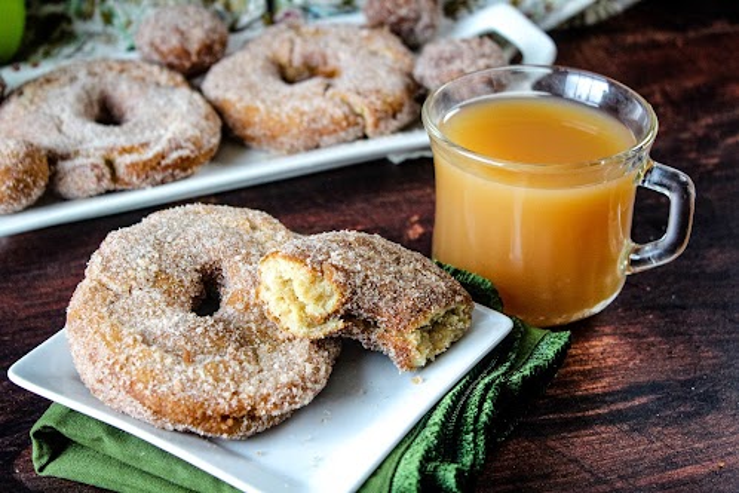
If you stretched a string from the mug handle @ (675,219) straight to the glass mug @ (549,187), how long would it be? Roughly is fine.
0.06 m
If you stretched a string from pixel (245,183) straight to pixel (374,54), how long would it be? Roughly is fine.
0.10 m
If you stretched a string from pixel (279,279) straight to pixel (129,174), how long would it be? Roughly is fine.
0.15 m
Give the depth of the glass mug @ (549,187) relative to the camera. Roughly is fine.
0.50 m
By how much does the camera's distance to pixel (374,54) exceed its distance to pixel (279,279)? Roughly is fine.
0.20 m
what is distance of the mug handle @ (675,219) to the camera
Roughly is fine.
0.53 m
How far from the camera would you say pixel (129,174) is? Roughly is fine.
0.60 m
